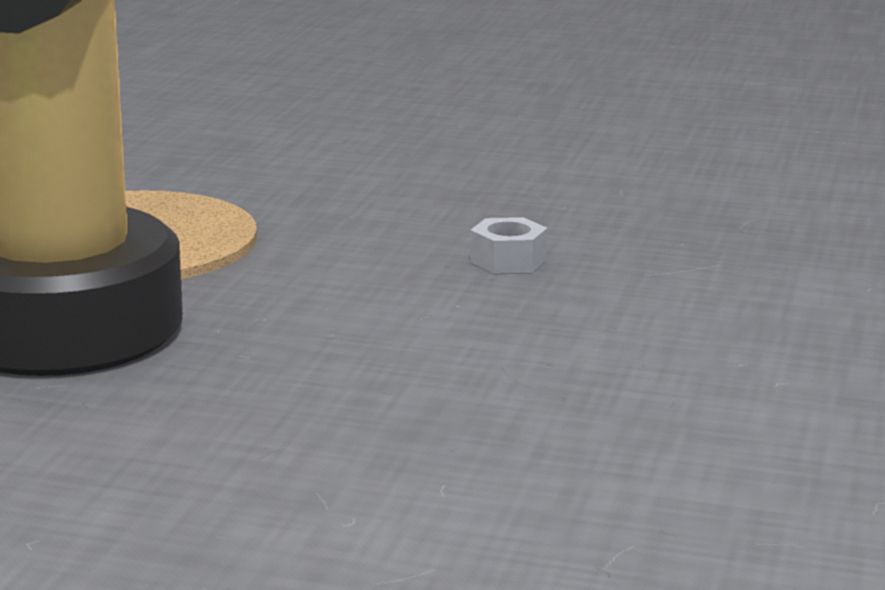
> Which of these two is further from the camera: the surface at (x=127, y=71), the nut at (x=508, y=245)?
The surface at (x=127, y=71) is further.
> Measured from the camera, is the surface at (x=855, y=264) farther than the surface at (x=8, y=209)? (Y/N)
Y
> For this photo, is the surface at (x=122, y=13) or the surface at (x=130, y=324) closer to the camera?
The closer one is the surface at (x=130, y=324).
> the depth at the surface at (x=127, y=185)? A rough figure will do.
It's about 82 cm away.
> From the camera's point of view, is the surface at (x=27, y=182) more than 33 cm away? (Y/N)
Y
